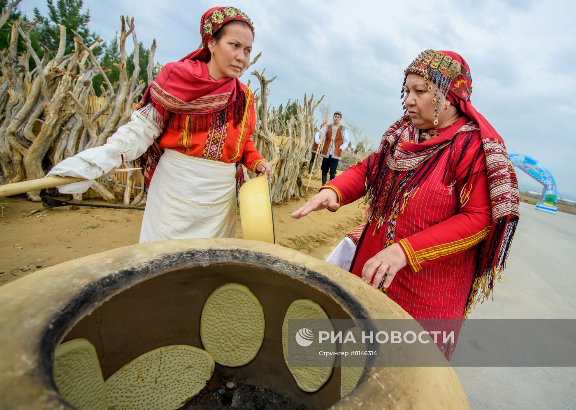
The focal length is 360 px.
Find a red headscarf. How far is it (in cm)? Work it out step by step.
Pixel: (493, 153)
Edge pixels: (444, 52), (491, 291)
Size in pixels = √((491 − 444)² + (291 − 52)²) = 244 px
Real size ≈ 78.4 cm
Depth = focal length × real size ÷ size in pixels = 360 × 78.4 ÷ 244 = 115.7 cm
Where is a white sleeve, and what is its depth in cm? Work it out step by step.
Pixel: (108, 153)
Edge pixels: (59, 185), (156, 123)
Size in pixels = √((156 − 59)² + (185 − 123)²) = 115 px
Real size ≈ 42.6 cm
Depth = focal length × real size ÷ size in pixels = 360 × 42.6 ÷ 115 = 133.4 cm
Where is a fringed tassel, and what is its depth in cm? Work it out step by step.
Pixel: (492, 260)
Edge pixels: (466, 317), (511, 215)
Size in pixels = √((511 − 466)² + (317 − 215)²) = 111 px
Real size ≈ 35.3 cm
Depth = focal length × real size ÷ size in pixels = 360 × 35.3 ÷ 111 = 114.5 cm
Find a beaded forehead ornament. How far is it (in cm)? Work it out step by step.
Pixel: (440, 77)
Edge pixels: (410, 63), (470, 93)
Size in pixels = √((470 − 410)² + (93 − 63)²) = 67 px
Real size ≈ 21.9 cm
Depth = focal length × real size ÷ size in pixels = 360 × 21.9 ÷ 67 = 117.7 cm
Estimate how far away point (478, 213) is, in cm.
112.1
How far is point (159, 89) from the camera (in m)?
1.49
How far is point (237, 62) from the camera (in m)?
1.52
